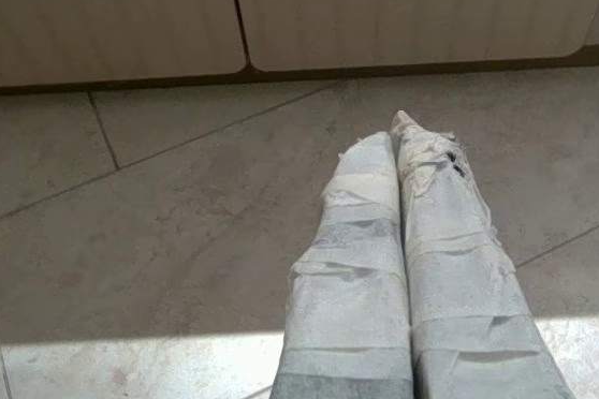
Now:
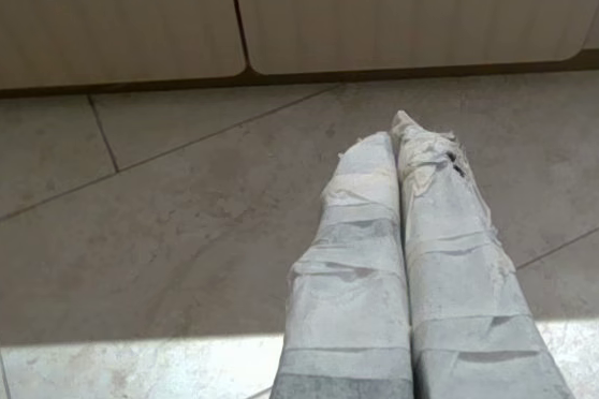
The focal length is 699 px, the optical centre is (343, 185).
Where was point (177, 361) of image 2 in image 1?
[178, 359]
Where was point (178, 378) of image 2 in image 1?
[179, 376]
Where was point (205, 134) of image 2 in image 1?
[205, 132]
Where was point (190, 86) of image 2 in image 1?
[190, 83]
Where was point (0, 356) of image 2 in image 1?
[1, 355]
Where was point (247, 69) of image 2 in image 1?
[247, 66]
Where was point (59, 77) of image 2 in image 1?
[59, 75]
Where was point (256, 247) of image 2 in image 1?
[256, 244]
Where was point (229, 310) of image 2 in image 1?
[230, 308]
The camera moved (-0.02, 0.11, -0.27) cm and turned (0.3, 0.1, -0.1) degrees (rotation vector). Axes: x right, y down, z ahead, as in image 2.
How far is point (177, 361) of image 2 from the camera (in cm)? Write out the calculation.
Match in image 1: (178, 359)
Lens distortion: small
With the camera's turn undone = (178, 359) rotated by (-0.3, -0.1, 0.1) degrees = (176, 363)
Shift in y = 363 − 361 = 2 px, too small to triangulate
Estimated depth ≈ 73.7 cm
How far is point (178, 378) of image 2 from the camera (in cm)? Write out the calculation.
Match in image 1: (179, 376)
Lens distortion: small
With the camera's turn undone = (179, 376) rotated by (-0.3, -0.1, 0.1) degrees = (177, 380)
Shift in y = 380 − 378 = 2 px, too small to triangulate
Estimated depth ≈ 72.7 cm
